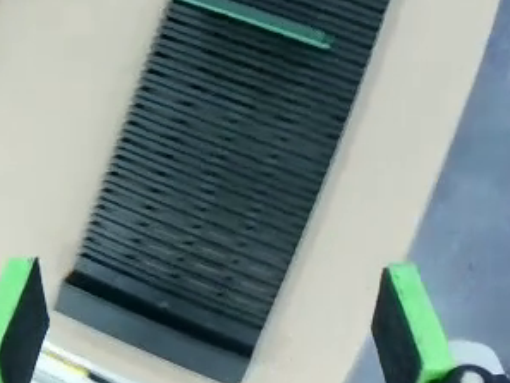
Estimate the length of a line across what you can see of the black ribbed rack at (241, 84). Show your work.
Physical size ≈ 17.3 cm
Edges: (152, 52), (344, 121)
Size in pixels = √((344 - 152)² + (121 - 52)²) = 204 px
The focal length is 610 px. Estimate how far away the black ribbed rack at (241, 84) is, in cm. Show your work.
Distance = focal length · physical size / size in pixels = 610 · 17.3 / 204 = 51.7 cm
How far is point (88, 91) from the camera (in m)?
0.56
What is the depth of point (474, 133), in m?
1.34
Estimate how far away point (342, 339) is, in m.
0.51
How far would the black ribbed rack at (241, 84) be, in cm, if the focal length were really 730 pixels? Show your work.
Distance = focal length · physical size / size in pixels = 730 · 17.3 / 204 = 61.9 cm
